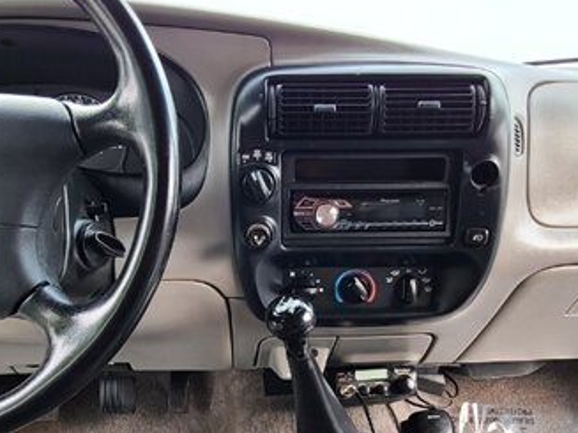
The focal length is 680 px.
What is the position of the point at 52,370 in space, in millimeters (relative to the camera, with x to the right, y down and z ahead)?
(-237, 154, 651)

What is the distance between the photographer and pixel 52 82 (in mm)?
1111

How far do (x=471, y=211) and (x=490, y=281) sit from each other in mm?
146

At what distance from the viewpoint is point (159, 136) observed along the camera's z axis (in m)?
0.71

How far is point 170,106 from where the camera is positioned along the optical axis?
0.72 meters

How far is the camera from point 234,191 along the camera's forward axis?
3.43ft

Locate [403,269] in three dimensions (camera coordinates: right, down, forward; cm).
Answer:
(19, 9, 113)

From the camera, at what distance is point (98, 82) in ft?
3.62

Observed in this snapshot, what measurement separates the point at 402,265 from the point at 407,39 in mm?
349

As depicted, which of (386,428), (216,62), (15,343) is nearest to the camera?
(216,62)

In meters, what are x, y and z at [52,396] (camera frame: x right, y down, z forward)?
(-0.23, 0.18, 0.64)

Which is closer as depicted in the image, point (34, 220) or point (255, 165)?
point (34, 220)

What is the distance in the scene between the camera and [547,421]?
5.78 feet

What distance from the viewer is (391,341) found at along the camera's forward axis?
1280 millimetres

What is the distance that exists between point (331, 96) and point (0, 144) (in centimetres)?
47

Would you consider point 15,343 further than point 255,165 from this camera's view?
Yes

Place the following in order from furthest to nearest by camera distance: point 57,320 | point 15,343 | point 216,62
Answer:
point 15,343
point 216,62
point 57,320

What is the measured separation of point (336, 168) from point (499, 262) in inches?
12.2

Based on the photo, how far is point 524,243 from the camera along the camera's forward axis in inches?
43.4

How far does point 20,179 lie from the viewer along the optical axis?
723 millimetres

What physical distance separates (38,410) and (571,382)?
160 cm

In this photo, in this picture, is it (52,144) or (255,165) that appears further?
(255,165)

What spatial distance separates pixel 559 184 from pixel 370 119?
327 millimetres
